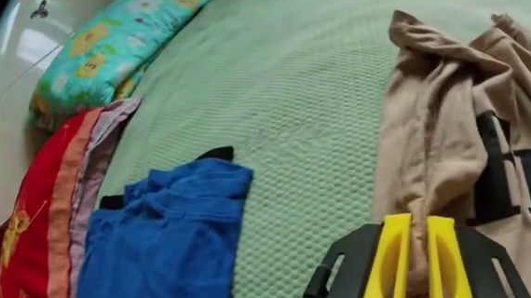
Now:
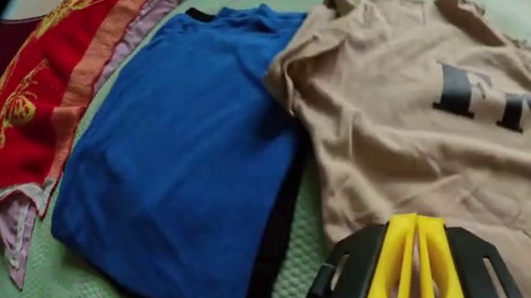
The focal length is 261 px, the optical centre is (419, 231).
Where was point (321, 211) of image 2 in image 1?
out of view
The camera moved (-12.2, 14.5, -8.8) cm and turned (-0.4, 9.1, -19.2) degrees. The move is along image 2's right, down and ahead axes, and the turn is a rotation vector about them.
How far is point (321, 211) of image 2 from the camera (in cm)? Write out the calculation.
In image 1: out of view, so can't triangulate
Depth ≈ 24.4 cm
